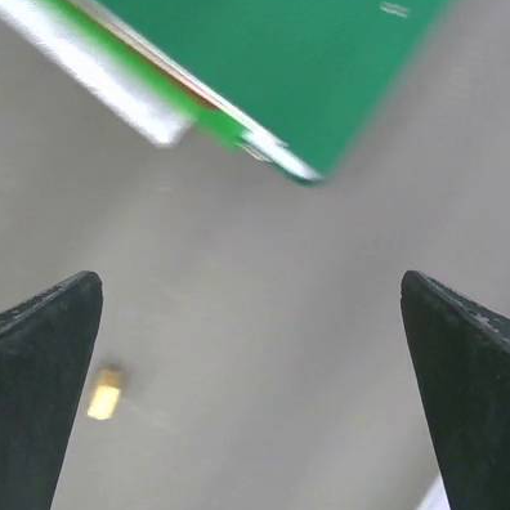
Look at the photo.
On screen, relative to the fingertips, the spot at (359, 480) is lower.
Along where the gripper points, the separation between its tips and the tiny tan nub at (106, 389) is 5 centimetres.
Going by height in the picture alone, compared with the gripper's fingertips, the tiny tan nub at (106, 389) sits lower.
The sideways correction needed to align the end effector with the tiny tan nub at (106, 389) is 10 centimetres left.
